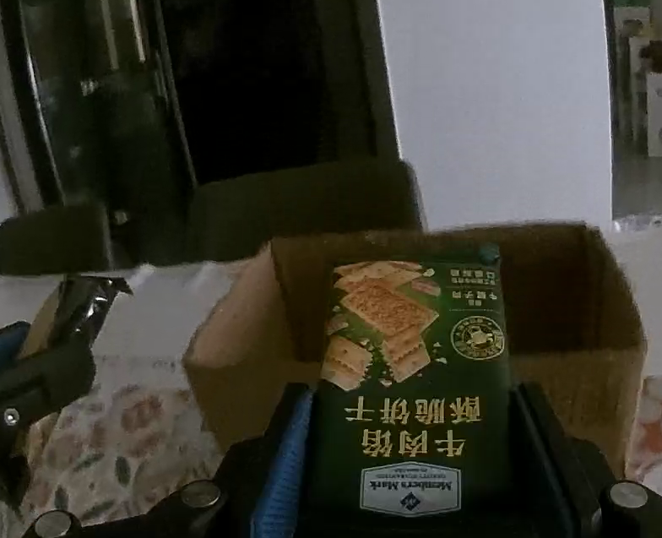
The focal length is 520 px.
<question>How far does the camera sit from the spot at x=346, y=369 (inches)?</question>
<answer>4.6</answer>
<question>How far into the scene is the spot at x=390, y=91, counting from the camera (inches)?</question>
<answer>52.4</answer>
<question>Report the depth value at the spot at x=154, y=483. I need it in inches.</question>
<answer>15.4</answer>
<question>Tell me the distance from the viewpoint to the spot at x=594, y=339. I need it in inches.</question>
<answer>12.1</answer>
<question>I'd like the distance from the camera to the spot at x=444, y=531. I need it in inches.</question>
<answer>3.5</answer>
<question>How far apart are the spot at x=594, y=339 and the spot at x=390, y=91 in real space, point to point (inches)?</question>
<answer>45.2</answer>
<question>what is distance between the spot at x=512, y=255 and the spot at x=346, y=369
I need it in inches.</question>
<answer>9.8</answer>
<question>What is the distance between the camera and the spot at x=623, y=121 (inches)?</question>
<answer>122.3</answer>
